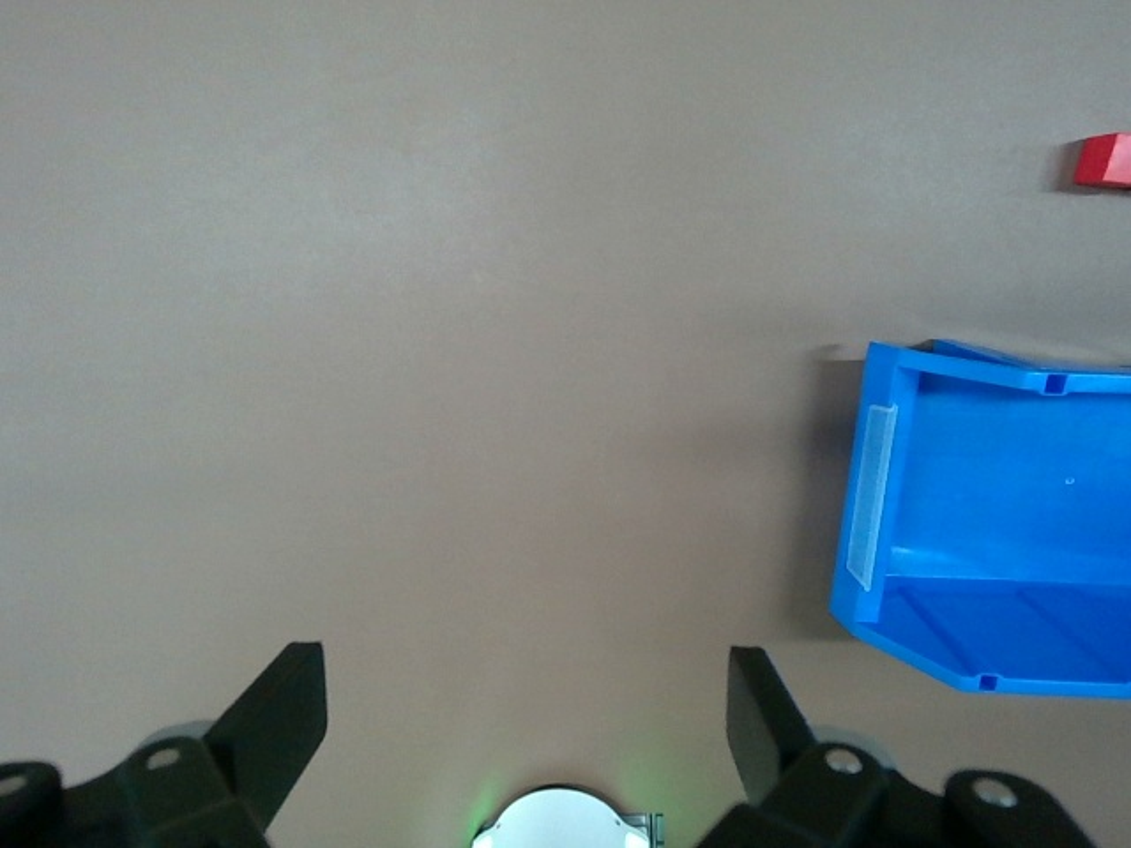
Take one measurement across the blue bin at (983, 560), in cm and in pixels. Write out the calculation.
Actual size: about 24.4 cm
Edges: (979, 689), (992, 350)
Size in pixels = sqrt((992 - 979)^2 + (689 - 350)^2) = 339 px
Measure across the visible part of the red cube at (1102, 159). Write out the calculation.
Actual size: about 3.7 cm
Edges: (1102, 136), (1102, 186)
Size in pixels = 186 - 136 = 50 px
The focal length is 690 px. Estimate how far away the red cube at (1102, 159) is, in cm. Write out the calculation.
Depth = focal length * actual size / size in pixels = 690 * 3.7 / 50 = 51.1 cm
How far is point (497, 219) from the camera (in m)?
0.547
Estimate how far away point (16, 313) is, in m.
0.585
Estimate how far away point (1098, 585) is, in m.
0.602
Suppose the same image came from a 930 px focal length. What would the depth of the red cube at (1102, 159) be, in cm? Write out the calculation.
Depth = focal length * actual size / size in pixels = 930 * 3.7 / 50 = 68.8 cm
